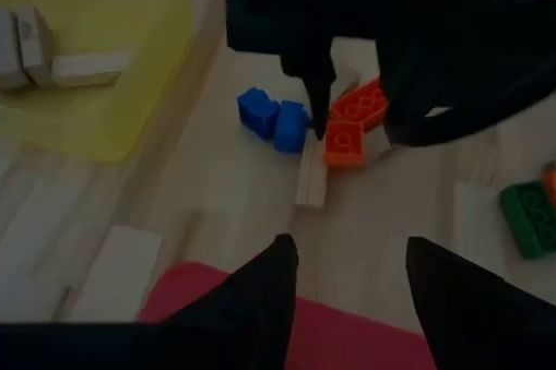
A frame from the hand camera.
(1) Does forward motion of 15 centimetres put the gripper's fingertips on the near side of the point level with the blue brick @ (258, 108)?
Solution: Yes.
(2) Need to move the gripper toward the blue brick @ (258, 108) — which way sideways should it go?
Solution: left
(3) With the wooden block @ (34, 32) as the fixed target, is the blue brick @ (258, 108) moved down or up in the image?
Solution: up
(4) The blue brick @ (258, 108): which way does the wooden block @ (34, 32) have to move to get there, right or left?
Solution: right
